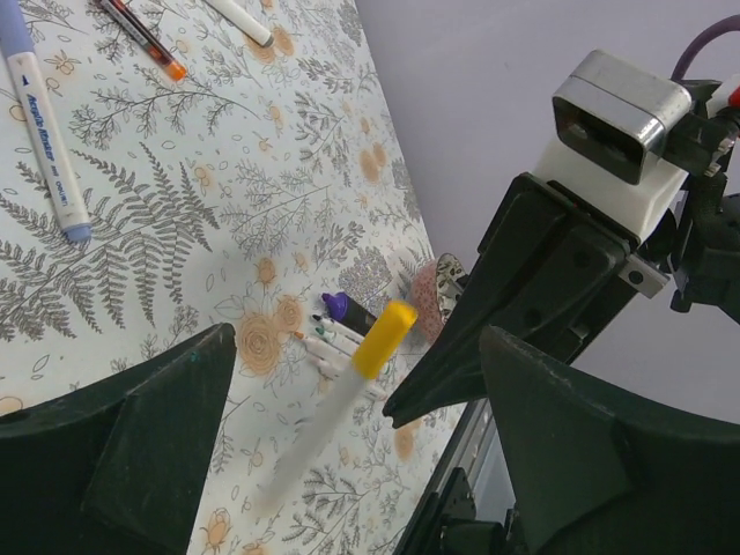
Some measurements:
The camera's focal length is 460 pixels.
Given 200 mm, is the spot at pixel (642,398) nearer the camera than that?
Yep.
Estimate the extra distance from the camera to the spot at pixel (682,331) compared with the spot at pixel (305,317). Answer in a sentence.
Seen from the camera, the spot at pixel (682,331) lies further off than the spot at pixel (305,317) by about 199 mm.
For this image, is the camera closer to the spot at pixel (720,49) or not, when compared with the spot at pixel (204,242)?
Nope.
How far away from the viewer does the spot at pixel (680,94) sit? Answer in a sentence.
In this image, the depth of the spot at pixel (680,94) is roughly 154 mm.
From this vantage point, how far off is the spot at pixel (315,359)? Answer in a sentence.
The spot at pixel (315,359) lies at roughly 365 mm from the camera.
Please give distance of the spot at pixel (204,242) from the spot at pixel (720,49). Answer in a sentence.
The Euclidean distance from the spot at pixel (204,242) to the spot at pixel (720,49) measures 569 mm.
